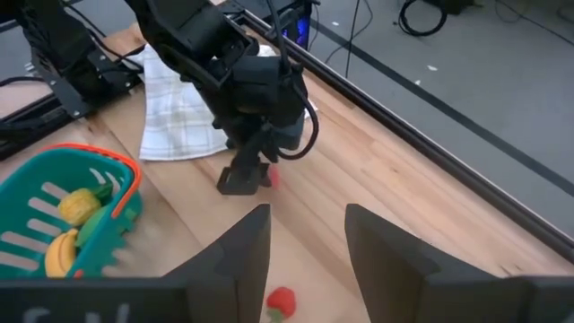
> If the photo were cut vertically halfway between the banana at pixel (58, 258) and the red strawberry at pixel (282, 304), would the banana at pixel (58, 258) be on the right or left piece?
left
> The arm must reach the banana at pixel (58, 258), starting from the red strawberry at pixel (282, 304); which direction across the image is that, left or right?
left
